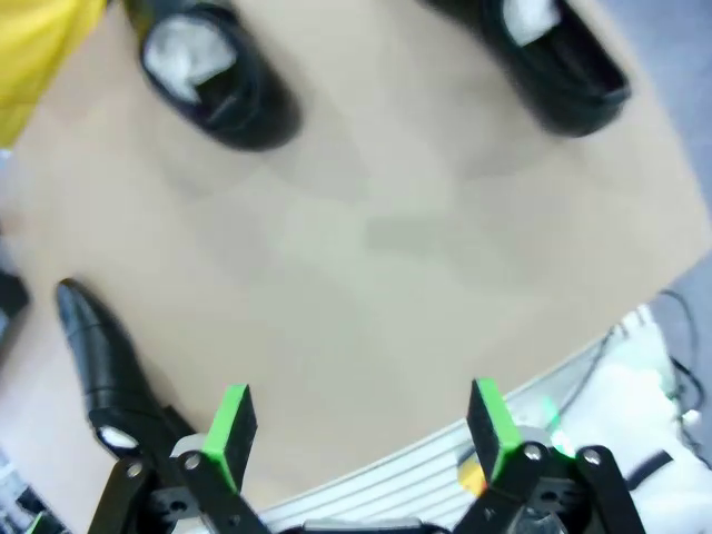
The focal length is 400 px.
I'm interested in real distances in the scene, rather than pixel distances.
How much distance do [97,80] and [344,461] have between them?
1.664 ft

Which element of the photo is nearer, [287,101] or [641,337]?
[287,101]

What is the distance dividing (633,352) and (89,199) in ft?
2.313

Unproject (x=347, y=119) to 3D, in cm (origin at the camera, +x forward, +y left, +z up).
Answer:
(32.5, 0.6, 13.1)

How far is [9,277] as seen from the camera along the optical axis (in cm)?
41.1

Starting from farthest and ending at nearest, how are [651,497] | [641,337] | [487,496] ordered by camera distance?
[641,337]
[651,497]
[487,496]

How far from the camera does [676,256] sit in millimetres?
303

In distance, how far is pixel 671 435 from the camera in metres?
0.314

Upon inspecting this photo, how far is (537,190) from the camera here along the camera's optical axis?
314mm

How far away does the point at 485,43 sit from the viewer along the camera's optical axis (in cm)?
29.0

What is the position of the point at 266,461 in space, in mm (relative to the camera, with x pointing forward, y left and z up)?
(428, 103, -217)

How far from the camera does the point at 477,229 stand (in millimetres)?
331

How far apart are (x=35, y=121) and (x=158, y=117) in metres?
0.220

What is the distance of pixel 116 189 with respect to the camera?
37.5 cm

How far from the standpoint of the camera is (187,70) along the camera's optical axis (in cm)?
28.5

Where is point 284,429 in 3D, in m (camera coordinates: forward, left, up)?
(0.412, 0.077, -0.169)

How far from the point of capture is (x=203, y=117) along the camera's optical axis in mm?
256

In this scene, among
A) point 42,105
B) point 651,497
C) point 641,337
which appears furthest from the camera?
point 641,337

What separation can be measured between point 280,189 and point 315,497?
20.26 inches

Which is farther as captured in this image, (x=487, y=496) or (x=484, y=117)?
(x=484, y=117)

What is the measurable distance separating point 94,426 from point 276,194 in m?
0.313

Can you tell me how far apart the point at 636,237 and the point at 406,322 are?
232 mm

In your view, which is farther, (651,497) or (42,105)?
(42,105)
